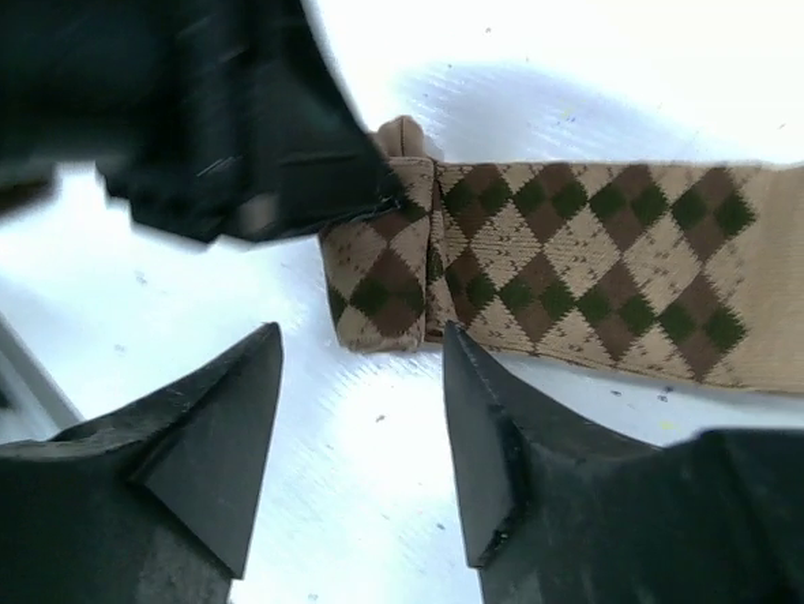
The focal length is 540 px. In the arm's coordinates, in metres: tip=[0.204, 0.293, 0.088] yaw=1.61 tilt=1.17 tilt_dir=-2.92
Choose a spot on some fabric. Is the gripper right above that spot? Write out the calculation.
Fabric: pixel (642, 269)
Going straight down, the gripper lands at: (445, 365)
Offset right in the picture ~ 0.077 m
Offset up in the picture ~ 0.030 m
Picture right, in the arm's axes = (cos(yaw), sin(yaw)) = (cos(1.61), sin(1.61)) = (-0.039, 0.999)
Picture up, in the arm's axes = (-sin(yaw), cos(yaw)) = (-0.999, -0.039)
Move = offset right * picture right + offset up * picture up = 0.077 * (-0.039, 0.999) + 0.030 * (-0.999, -0.039) = (-0.033, 0.076) m
Target = tip + move = (0.204, 0.293) + (-0.033, 0.076) = (0.171, 0.369) m
Distance to move = sqrt((-0.033)**2 + 0.076**2) = 0.083 m
Lined up (within 0.02 m)? 0.083 >= 0.02, so no
